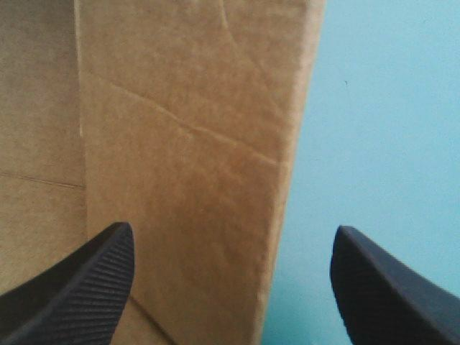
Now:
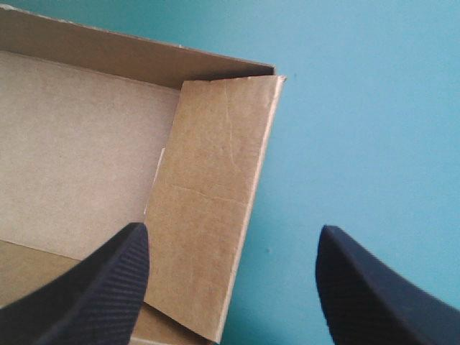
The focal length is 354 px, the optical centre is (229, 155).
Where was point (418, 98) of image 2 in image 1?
out of view
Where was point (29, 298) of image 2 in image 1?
on the gripper
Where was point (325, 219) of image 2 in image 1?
hidden
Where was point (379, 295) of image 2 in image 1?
on the gripper
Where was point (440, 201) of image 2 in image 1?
out of view
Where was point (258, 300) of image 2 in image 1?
out of view
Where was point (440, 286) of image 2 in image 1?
out of view
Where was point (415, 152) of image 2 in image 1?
out of view
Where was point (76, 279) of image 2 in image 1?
on the gripper
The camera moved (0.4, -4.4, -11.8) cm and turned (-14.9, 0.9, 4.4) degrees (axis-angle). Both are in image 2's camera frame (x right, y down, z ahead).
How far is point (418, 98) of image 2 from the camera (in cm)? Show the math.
In image 1: out of view, so can't triangulate
Estimated depth ≈ 34.1 cm
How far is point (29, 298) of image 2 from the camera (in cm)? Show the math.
In image 1: it moves with the camera, so can't triangulate
Estimated depth ≈ 7.4 cm
